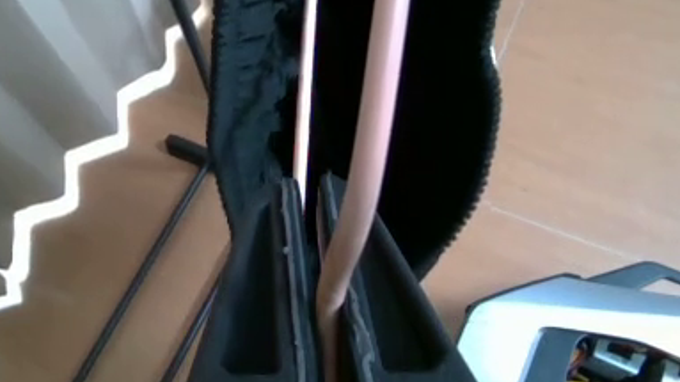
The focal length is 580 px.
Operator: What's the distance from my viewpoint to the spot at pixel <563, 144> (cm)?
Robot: 125.9 centimeters
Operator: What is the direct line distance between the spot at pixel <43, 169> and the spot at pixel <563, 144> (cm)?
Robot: 108.4 centimeters
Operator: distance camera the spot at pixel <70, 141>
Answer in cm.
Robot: 119.1 centimeters
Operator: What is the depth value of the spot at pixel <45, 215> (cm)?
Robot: 118.4 centimeters
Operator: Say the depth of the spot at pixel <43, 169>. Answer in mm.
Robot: 1142 millimeters
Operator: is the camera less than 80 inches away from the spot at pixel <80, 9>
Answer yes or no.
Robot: Yes
